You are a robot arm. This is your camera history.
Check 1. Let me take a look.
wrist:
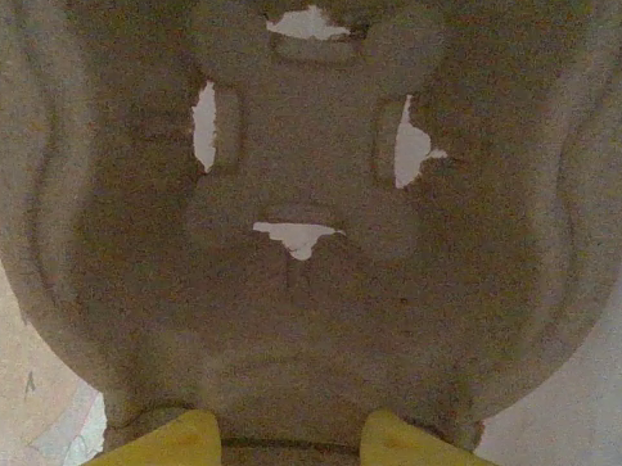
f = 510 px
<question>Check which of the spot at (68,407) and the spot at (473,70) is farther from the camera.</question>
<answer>the spot at (68,407)</answer>
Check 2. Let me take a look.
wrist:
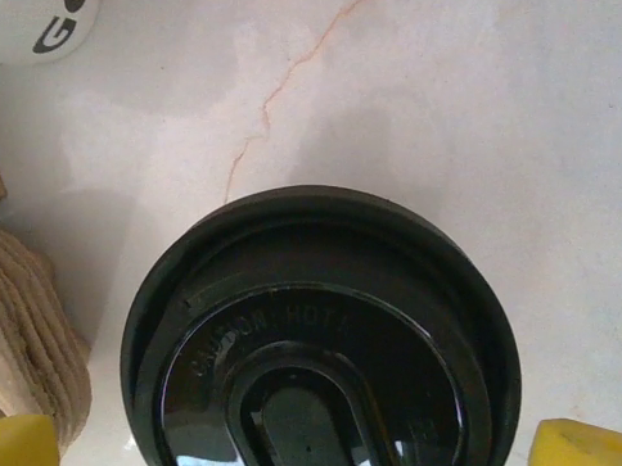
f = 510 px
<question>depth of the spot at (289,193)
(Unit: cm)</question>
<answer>roughly 10.3cm</answer>
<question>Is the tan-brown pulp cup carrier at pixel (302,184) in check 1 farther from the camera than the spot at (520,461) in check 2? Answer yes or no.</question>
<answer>no</answer>
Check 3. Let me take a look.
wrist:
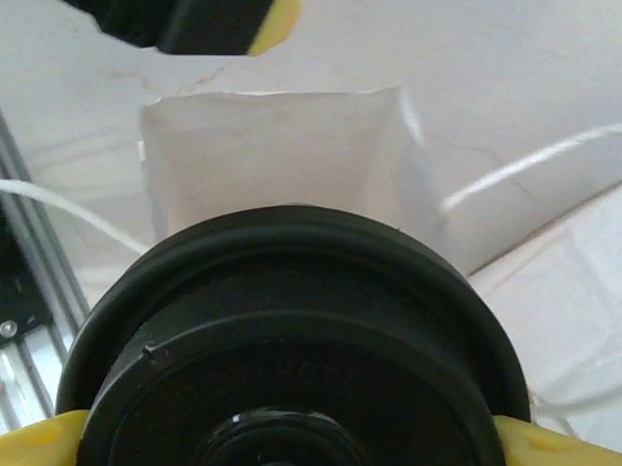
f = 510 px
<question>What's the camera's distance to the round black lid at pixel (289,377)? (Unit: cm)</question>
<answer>roughly 7.3cm</answer>
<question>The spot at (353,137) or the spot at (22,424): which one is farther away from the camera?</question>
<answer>the spot at (22,424)</answer>
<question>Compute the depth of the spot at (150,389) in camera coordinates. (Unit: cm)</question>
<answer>roughly 7.2cm</answer>
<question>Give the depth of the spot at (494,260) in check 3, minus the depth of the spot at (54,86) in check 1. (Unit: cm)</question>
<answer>36.0cm</answer>
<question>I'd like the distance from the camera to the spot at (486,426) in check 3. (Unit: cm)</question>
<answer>roughly 7.5cm</answer>
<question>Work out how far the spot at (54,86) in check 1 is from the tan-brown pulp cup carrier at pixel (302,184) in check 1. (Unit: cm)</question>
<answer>roughly 5.9cm</answer>
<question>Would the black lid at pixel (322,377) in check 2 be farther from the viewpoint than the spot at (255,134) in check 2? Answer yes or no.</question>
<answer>no</answer>
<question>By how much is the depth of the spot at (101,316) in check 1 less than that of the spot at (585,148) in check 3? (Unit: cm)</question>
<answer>43.7cm</answer>
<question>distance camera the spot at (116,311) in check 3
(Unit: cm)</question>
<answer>roughly 8.7cm</answer>
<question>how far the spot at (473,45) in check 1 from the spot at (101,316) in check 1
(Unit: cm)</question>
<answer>roughly 8.9cm</answer>
